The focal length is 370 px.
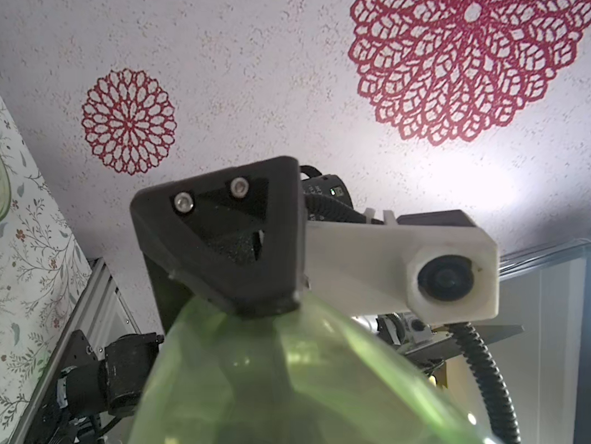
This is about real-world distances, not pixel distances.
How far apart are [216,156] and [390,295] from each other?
1.830 feet

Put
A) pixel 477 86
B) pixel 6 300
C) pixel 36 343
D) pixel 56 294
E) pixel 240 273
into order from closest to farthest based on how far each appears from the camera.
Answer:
pixel 240 273
pixel 6 300
pixel 36 343
pixel 56 294
pixel 477 86

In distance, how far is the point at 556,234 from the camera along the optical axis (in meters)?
0.913

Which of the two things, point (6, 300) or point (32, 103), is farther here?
point (32, 103)

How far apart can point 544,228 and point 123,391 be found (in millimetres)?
852

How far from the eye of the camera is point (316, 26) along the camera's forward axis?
656mm

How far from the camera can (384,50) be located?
2.287 ft

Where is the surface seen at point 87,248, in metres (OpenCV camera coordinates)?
(-0.422, 0.049, 0.681)

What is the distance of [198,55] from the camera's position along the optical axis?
24.58 inches

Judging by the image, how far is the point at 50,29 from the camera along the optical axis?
550 millimetres

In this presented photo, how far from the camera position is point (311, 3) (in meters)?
0.642

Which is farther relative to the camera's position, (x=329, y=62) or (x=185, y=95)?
(x=329, y=62)

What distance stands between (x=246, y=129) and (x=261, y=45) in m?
0.126

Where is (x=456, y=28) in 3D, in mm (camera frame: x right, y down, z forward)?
(239, -283, 713)

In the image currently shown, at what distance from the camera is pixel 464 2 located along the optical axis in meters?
0.702

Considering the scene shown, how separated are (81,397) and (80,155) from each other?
16.22 inches

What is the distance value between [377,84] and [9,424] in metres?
0.715

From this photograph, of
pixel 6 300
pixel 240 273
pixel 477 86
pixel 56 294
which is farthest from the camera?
pixel 477 86

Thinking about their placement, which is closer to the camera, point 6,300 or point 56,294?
point 6,300

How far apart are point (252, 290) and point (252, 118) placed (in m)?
0.626

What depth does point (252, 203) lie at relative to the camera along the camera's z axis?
0.141m

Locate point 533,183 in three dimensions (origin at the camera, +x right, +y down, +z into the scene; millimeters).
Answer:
(418, -60, 855)

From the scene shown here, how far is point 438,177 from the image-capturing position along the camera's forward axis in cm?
80.7
